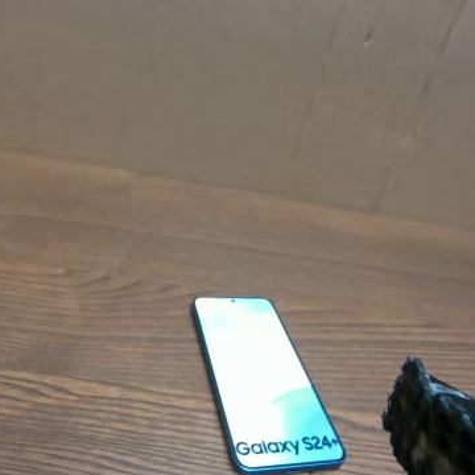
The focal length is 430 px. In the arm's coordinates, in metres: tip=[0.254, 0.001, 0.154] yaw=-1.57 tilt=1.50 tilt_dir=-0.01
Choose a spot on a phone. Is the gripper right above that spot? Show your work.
Phone: pixel (281, 436)
Spot straight below the gripper: below the image
Gap right in the image: about 0.089 m
Gap up in the image: about 0.110 m
Image right, in the arm's axes = (cos(yaw), sin(yaw)) = (cos(-1.57), sin(-1.57)) = (0.001, -1.000)
Image up, in the arm's axes = (-sin(yaw), cos(yaw)) = (1.000, 0.001)
Move = gap right * image right + gap up * image up = 0.089 * (0.001, -1.000) + 0.110 * (1.000, 0.001) = (0.110, -0.089) m
Goal = tip + move = (0.254, 0.001) + (0.110, -0.089) = (0.364, -0.088) m
Length of the move = sqrt(0.110^2 + (-0.089)^2) = 0.141 m
Lined up (within 0.02 m)? 0.141 >= 0.02, so no
